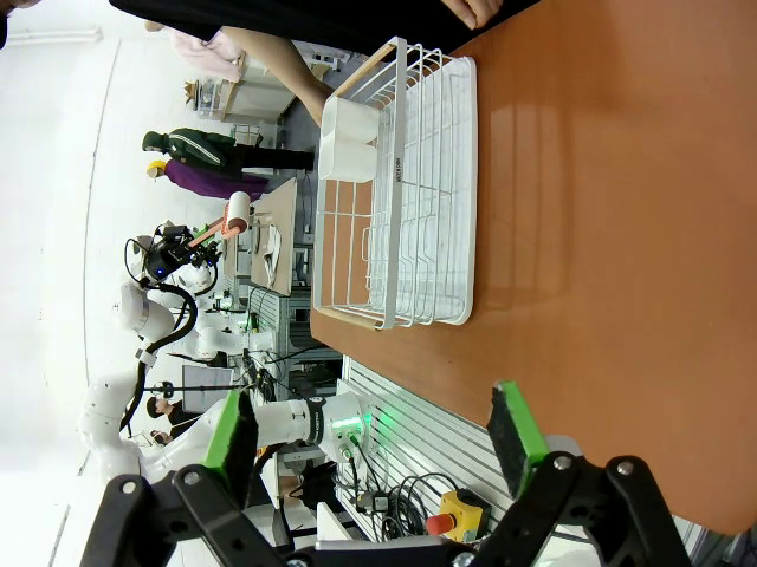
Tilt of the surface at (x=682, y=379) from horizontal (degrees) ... 0
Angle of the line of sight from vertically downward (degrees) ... 63
